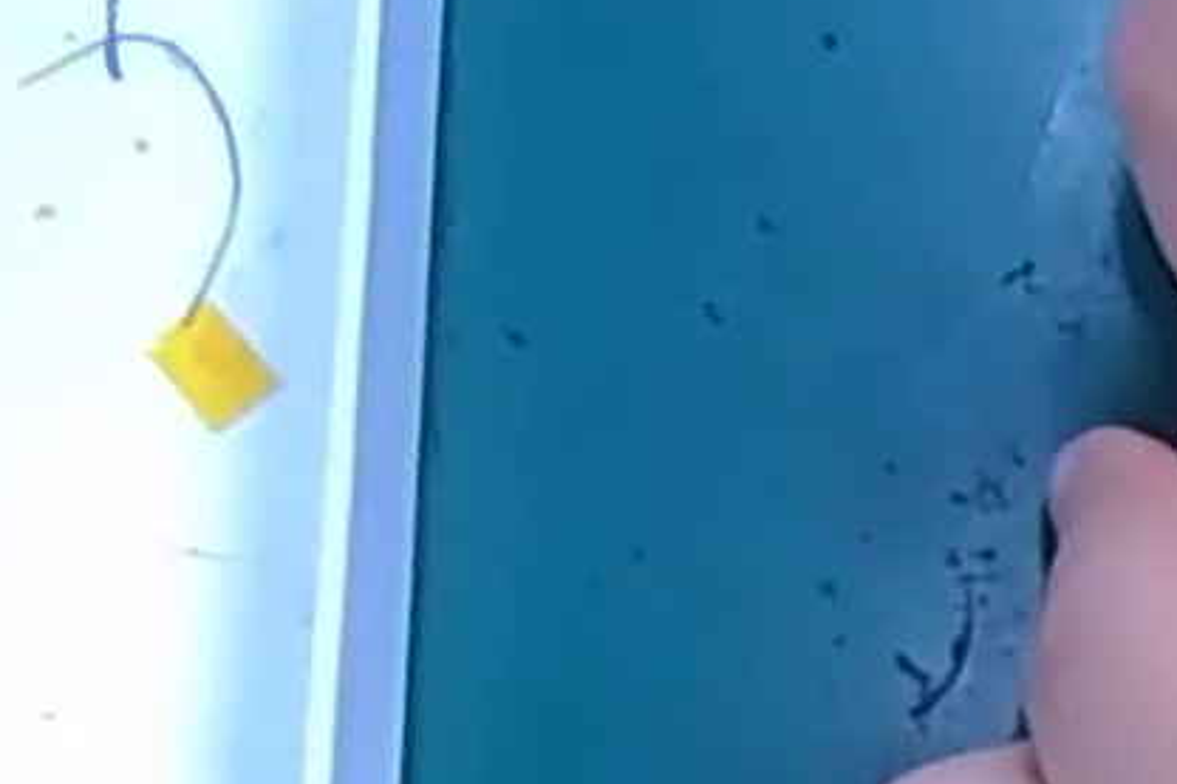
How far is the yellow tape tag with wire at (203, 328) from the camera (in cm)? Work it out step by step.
Edges: (101, 32), (264, 406)
Physical size: about 3.9 cm
Size in the image = sqrt((264 - 101)^2 + (406 - 32)^2) = 408 px
Focal length: about 2190 px
Depth = focal length * physical size / size in the image = 2190 * 3.9 / 408 = 20.9 cm
